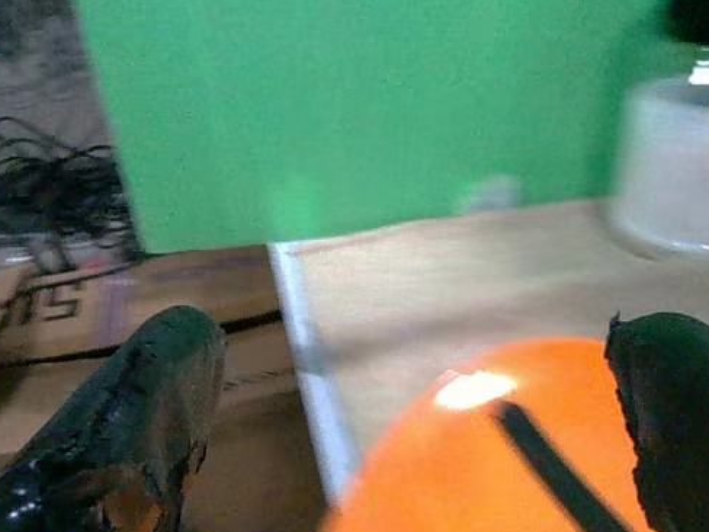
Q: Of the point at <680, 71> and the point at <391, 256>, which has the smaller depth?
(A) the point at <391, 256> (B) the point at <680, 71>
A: (B) the point at <680, 71>
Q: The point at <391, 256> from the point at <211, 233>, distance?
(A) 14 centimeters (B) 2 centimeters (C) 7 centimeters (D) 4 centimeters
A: (A) 14 centimeters
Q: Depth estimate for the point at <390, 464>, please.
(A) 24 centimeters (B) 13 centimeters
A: (A) 24 centimeters
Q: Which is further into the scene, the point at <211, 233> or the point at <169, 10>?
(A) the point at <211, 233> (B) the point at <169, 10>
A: (A) the point at <211, 233>
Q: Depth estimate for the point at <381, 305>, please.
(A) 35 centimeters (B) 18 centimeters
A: (A) 35 centimeters
